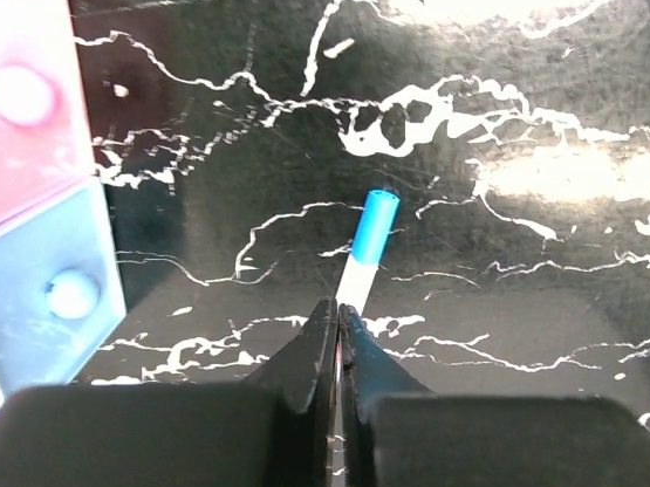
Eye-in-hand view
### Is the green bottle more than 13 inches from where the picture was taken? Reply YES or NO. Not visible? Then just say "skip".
skip

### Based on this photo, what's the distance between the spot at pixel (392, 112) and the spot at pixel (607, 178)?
3.5 inches

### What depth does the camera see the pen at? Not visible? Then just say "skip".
7.7 inches

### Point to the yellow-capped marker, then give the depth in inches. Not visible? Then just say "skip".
skip

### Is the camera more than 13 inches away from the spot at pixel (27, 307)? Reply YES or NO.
NO

